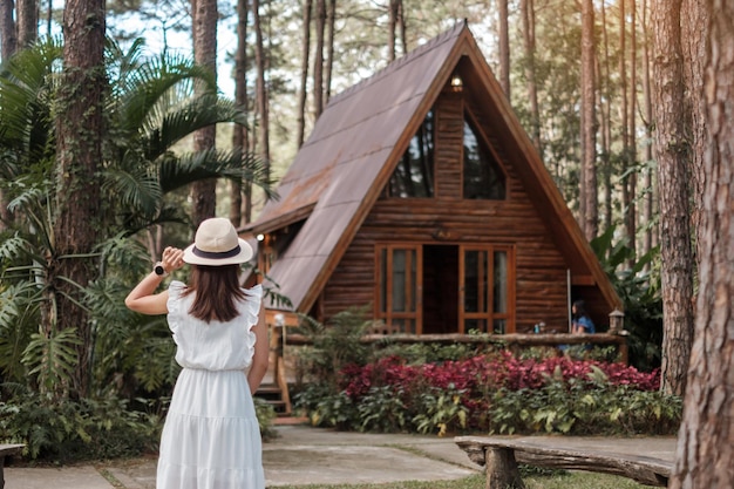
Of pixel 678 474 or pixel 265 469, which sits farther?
pixel 265 469

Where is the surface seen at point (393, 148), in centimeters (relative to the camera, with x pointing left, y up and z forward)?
(-41, 149, 1780)

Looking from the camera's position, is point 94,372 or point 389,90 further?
point 389,90

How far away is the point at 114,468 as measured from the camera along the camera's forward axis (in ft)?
32.7

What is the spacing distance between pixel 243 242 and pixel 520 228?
46.8 ft

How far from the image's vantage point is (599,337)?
16.7 metres

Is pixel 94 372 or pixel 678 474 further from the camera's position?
pixel 94 372

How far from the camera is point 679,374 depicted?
1391cm

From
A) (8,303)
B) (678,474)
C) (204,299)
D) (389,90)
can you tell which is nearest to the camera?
(678,474)

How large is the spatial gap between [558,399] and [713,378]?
29.8 feet

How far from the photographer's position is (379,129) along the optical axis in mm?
19547

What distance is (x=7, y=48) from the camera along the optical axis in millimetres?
20297

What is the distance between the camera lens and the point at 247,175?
12391 millimetres

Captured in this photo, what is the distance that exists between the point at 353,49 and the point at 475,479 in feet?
130

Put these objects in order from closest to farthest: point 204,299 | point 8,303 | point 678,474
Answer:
point 678,474
point 204,299
point 8,303

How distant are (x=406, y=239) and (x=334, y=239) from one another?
191 centimetres

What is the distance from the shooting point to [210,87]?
40.7ft

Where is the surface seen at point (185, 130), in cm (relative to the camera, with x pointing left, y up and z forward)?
(192, 120, 1216)

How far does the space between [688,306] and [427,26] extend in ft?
108

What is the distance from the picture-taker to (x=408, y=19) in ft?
141

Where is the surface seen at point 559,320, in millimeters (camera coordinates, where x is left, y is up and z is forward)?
(-3296, -1302, 19625)

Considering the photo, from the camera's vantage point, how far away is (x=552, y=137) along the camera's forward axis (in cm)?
4619

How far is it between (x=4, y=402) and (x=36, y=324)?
831 mm
